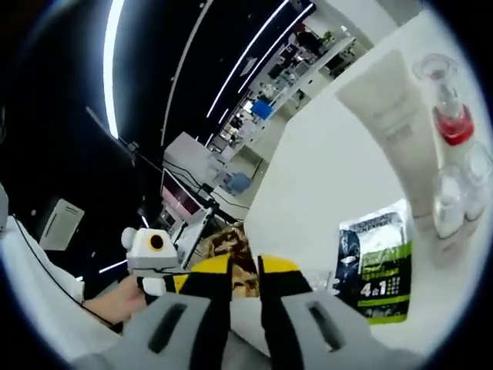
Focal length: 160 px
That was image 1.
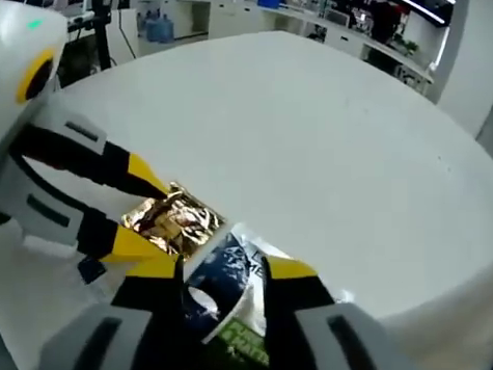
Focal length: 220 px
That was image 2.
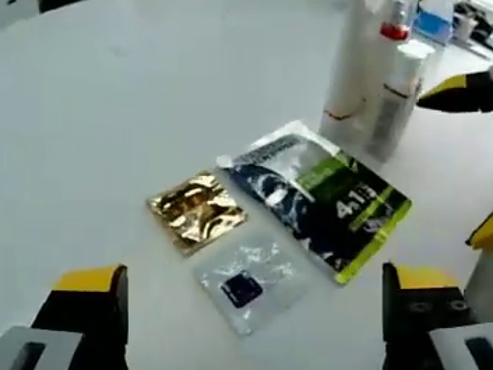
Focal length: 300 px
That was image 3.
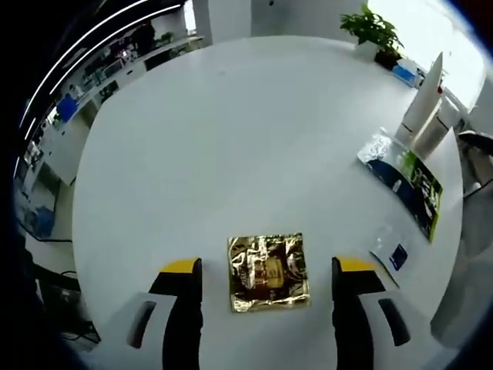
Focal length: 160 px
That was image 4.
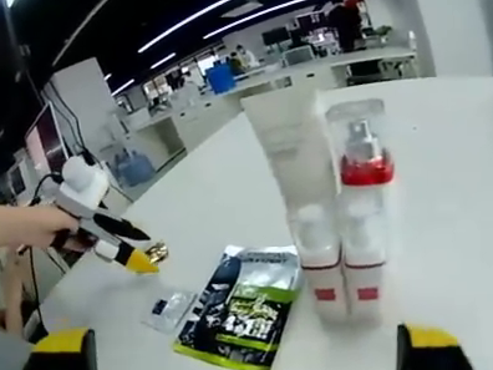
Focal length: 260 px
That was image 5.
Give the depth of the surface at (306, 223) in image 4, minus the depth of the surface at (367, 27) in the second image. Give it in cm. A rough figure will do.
-249 centimetres
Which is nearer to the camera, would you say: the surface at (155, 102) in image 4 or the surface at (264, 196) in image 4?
the surface at (264, 196) in image 4
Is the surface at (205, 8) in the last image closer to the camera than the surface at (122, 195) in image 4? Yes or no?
no
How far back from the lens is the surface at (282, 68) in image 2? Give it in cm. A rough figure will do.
43 centimetres
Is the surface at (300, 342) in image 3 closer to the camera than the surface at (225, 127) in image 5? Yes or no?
yes
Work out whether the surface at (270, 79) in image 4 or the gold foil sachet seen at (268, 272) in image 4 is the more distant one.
the surface at (270, 79) in image 4
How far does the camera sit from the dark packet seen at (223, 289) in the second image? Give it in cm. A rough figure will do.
14 centimetres
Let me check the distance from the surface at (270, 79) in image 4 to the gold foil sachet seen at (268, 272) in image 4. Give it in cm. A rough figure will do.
33 centimetres
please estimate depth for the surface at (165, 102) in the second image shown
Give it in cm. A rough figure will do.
28 centimetres
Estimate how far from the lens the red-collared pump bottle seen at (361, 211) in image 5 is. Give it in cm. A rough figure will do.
14 centimetres
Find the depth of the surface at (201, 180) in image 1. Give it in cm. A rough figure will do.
409 centimetres
